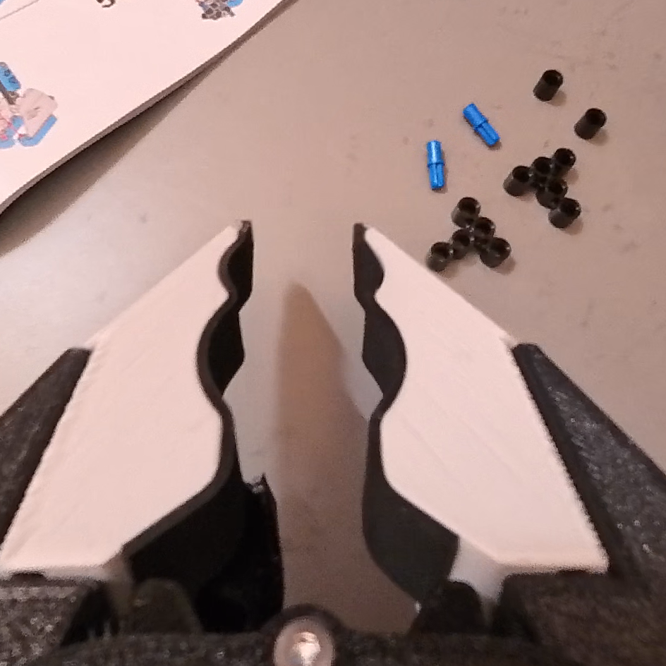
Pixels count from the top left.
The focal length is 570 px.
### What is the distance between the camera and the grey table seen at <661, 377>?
17.9 centimetres

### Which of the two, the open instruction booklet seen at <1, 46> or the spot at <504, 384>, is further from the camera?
The open instruction booklet seen at <1, 46>

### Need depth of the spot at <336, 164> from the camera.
18.7 centimetres

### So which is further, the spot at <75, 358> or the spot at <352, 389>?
The spot at <352, 389>

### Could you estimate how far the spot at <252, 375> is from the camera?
17.2 centimetres

